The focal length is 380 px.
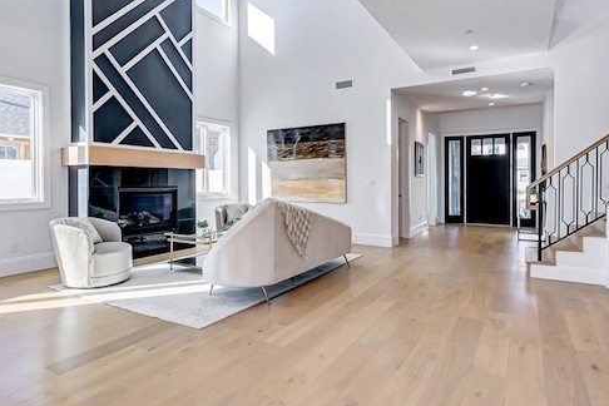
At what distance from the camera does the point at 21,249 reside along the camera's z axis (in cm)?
476

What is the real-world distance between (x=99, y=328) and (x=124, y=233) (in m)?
2.70

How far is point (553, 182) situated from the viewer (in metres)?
5.71

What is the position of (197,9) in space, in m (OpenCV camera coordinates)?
(-2.08, -3.76, 7.07)

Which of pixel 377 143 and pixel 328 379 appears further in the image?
pixel 377 143

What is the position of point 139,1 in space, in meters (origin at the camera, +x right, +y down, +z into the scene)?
(-2.45, -2.99, 5.39)

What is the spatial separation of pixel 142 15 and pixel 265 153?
3.35 metres

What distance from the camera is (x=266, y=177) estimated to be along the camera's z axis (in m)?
7.76

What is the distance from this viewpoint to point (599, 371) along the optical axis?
233cm

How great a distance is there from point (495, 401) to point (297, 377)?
1.06m

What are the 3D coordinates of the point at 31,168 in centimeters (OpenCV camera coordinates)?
(-361, -46, 489)

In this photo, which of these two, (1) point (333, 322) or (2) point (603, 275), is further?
(2) point (603, 275)

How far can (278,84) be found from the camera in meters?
7.55

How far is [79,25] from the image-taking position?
4.89 meters

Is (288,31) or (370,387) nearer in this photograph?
(370,387)

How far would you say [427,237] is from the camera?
298 inches

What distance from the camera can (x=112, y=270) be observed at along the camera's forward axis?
163 inches

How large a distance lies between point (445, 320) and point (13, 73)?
5.64 m

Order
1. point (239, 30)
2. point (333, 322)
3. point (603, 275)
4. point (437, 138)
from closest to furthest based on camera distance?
point (333, 322) → point (603, 275) → point (239, 30) → point (437, 138)

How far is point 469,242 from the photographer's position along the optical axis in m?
6.89

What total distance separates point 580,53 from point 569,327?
162 inches

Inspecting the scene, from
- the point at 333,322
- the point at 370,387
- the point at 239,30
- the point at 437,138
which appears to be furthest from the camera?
the point at 437,138

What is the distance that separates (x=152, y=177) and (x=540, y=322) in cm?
522
